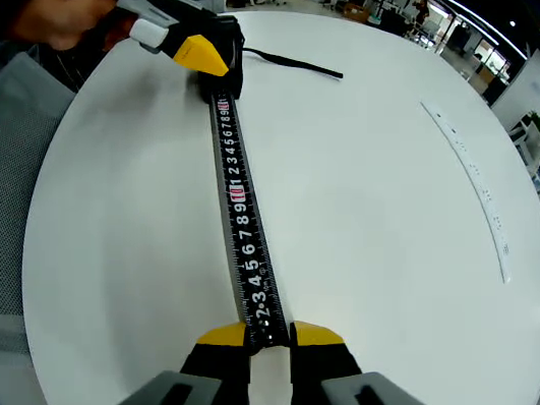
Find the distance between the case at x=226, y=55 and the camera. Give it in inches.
6.3 inches, roughly.

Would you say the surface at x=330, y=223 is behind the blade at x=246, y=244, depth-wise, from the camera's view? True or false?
True.

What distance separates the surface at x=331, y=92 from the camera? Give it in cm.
It's roughly 22.7 centimetres from the lens.

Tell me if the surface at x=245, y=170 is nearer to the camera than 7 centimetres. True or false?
False.

